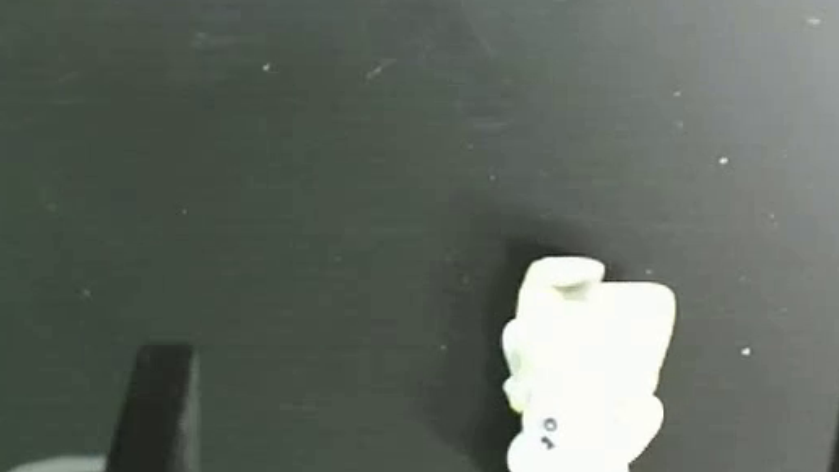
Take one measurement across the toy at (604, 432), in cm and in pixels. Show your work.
Physical span ≈ 3.8 cm
Edge pixels: (519, 422), (654, 438)
Apparent span = √((654 − 519)² + (438 − 422)²) = 136 px
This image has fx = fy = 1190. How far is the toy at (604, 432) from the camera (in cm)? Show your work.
Distance = focal length × physical span / apparent span = 1190 × 3.8 / 136 = 33.2 cm
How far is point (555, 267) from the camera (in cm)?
31.4
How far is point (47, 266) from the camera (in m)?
0.351
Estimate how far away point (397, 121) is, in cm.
31.8
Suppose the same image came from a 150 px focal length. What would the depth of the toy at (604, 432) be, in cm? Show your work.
Distance = focal length × physical span / apparent span = 150 × 3.8 / 136 = 4.2 cm
